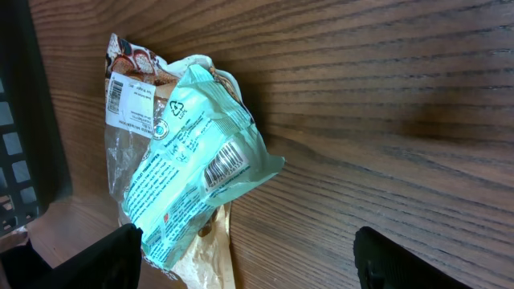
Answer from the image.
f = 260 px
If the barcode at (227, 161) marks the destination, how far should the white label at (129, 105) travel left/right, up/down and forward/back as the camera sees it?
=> 7.5 cm to the right, 3.7 cm down and 4.6 cm back
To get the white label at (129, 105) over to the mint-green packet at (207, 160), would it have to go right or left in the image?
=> right
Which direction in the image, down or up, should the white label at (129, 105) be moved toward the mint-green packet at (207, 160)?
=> down
